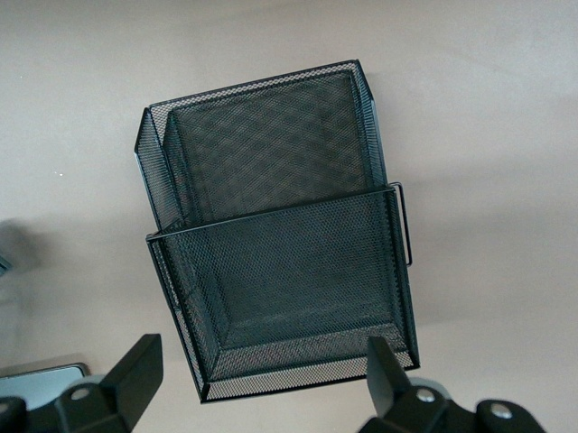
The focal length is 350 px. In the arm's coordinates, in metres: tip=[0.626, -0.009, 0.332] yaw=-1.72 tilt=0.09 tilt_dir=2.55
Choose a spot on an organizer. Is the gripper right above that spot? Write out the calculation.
Organizer: at (277, 250)
Where the gripper would land: (290, 213)
Offset right in the picture: about -0.019 m
Offset up in the picture: about -0.051 m
Picture right, in the arm's axes = (cos(yaw), sin(yaw)) = (cos(-1.72), sin(-1.72)) = (-0.149, -0.989)
Picture up, in the arm's axes = (-sin(yaw), cos(yaw)) = (0.989, -0.149)
Move = offset right * picture right + offset up * picture up = -0.019 * (-0.149, -0.989) + (-0.051) * (0.989, -0.149) = (-0.048, 0.026) m
Target = tip + move = (0.626, -0.009) + (-0.048, 0.026) = (0.578, 0.017) m
Distance to move = sqrt((-0.048)^2 + 0.026^2) = 0.055 m
Lined up (within 0.02 m)? 0.055 >= 0.02, so no
